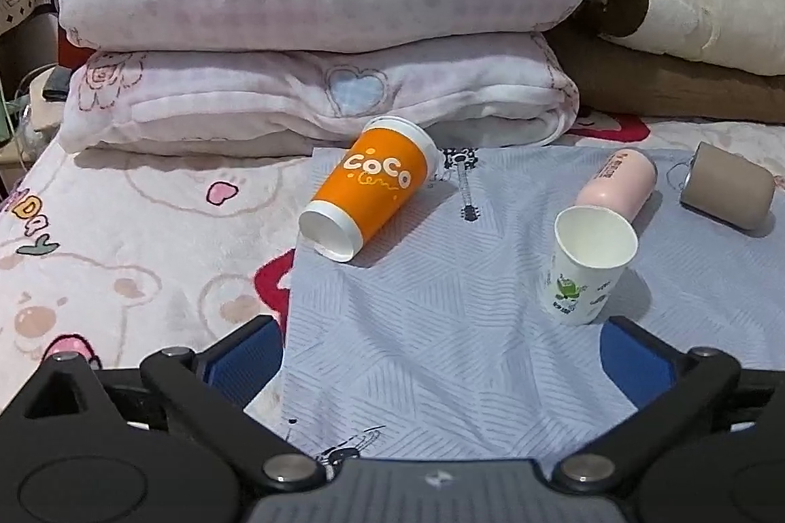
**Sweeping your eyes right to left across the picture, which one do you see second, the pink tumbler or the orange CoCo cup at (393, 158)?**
the orange CoCo cup

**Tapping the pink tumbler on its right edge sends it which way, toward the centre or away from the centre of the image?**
toward the centre

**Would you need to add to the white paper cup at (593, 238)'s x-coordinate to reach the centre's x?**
no

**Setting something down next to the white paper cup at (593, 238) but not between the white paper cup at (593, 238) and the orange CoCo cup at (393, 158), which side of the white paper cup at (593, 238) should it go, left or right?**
right

